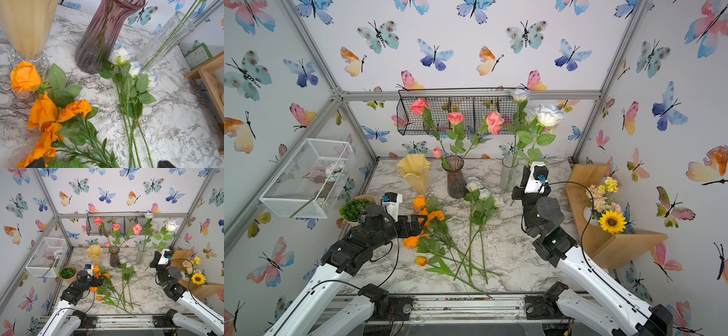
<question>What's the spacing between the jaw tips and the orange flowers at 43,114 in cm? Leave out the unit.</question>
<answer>18.8</answer>
